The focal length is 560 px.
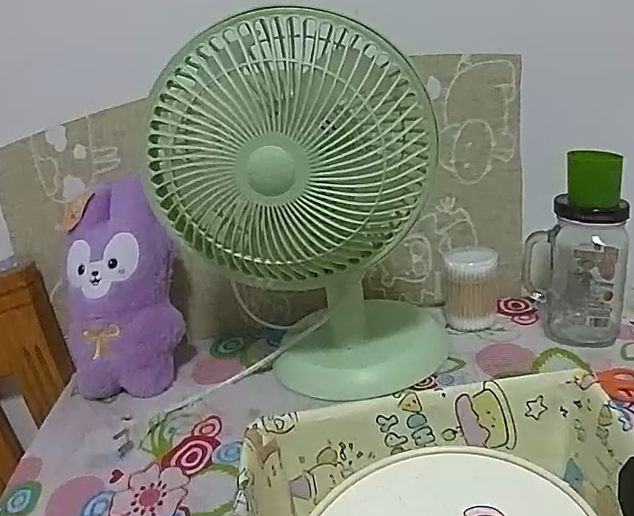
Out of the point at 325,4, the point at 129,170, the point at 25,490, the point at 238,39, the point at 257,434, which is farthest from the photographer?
the point at 129,170

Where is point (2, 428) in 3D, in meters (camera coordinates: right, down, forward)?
(-0.449, 0.194, 0.661)

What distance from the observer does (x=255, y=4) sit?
0.540 m

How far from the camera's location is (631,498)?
101 mm

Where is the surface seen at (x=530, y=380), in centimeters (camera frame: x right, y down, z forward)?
(11.9, 6.6, 28.7)

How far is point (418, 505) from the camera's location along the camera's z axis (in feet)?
0.367

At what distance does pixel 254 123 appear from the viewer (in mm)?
365

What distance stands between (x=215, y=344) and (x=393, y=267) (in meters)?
0.220

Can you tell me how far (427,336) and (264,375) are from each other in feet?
0.538

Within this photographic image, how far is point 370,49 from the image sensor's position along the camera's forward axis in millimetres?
351

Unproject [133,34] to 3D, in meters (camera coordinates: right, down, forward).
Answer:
(-0.203, -0.250, 0.545)

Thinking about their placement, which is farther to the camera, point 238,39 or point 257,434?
point 238,39

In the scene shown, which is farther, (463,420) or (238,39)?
(238,39)

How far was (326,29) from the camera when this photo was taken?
34.9 centimetres

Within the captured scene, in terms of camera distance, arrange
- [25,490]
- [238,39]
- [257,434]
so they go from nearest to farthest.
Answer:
[257,434]
[238,39]
[25,490]

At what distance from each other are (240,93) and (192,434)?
0.284m

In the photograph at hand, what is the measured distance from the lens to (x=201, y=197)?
393mm

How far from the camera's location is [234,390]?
52.1cm

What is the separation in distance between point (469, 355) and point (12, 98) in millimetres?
583

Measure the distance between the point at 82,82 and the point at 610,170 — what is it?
1.764 feet

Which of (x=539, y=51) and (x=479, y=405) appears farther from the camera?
(x=539, y=51)

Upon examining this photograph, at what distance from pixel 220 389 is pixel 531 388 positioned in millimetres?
329

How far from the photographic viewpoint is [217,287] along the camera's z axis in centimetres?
63.0
